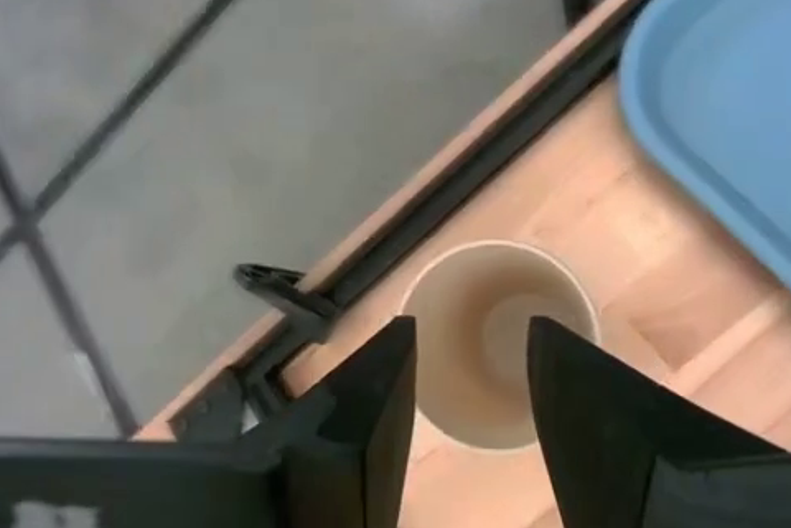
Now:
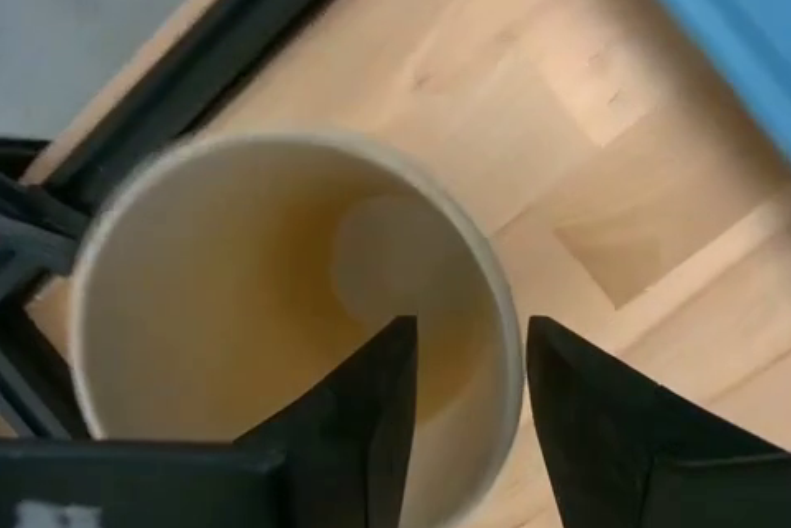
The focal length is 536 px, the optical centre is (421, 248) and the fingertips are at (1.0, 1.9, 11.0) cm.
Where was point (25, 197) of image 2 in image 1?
[306, 296]
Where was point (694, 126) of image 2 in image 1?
[712, 254]
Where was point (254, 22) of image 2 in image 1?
[444, 198]
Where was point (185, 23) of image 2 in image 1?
[412, 192]
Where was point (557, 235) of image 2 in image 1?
[630, 322]
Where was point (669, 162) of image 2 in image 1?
[699, 276]
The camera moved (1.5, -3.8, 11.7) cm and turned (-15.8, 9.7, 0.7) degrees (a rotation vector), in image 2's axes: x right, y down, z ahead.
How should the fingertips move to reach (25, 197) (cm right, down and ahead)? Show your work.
Match in image 1: (306, 296)
Lens distortion: small
Corrected for the turn = (306, 296) rotated by (15.8, -9.7, -0.7) degrees = (203, 147)
Shift in x = 203 - 25 = 178 px
Pixels from centre = 203 - 421 = -218 px
Depth = (focal length × move right - pixels from centre × move ahead) / shift = (536 × 1.5 - (-218) × 11.7) / 178 = (804 - (-2550.6)) / 178 = 3354.6 / 178 = 18.8 cm
Right of the camera ≈ -14.1 cm
Down from the camera ≈ -1.8 cm
From the fingertips = (right, down, depth) - fingertips = (-14.1, -1.8, 18.8) - (1.0, 1.9, 11.0) = (-15.1, -3.7, 7.8) cm
Between the fingers? no
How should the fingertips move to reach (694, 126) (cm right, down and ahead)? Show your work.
Match in image 1: (712, 254)
Lens distortion: small
Corrected for the turn = (712, 254) rotated by (15.8, -9.7, -0.7) degrees = (610, 105)
Shift in x = 610 - 694 = -84 px
Pixels from centre = 610 - 421 = 189 px
Depth = (focal length × move right - pixels from centre × move ahead) / shift = (536 × 1.5 - 189 × 11.7) / (-84) = (804 - 2211.3) / (-84) = -1407.3 / (-84) = 16.8 cm
Right of the camera = (x - centre x) × depth / focal length = (694 - 421) × 16.8 / 536 = 8.6 cm
Down from the camera = (y - centre y) × depth / focal length = (126 - 248) × 16.8 / 536 = -3.8 cm
From the fingertips = (right, down, depth) - fingertips = (8.6, -3.8, 16.8) - (1.0, 1.9, 11.0) = (7.6, -5.7, 5.8) cm
Between the fingers? no
